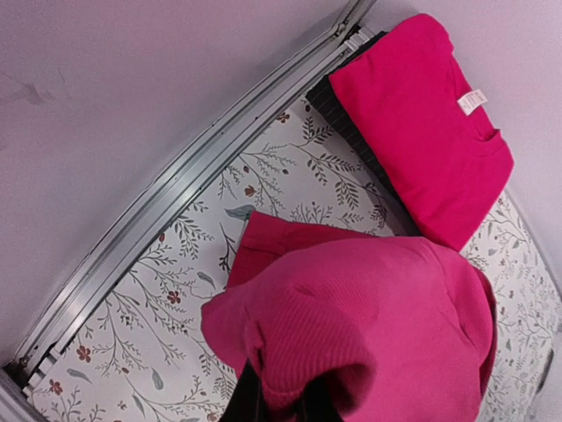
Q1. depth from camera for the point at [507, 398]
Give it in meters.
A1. Roughly 0.39 meters from the viewpoint.

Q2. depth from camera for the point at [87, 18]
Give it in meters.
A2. Roughly 0.09 meters from the viewpoint.

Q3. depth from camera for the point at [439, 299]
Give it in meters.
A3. Roughly 0.27 meters from the viewpoint.

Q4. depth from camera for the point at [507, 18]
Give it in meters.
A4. Roughly 0.26 meters from the viewpoint.

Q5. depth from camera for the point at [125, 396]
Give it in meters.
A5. Roughly 0.25 meters from the viewpoint.

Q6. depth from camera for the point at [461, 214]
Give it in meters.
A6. Roughly 0.32 meters from the viewpoint.

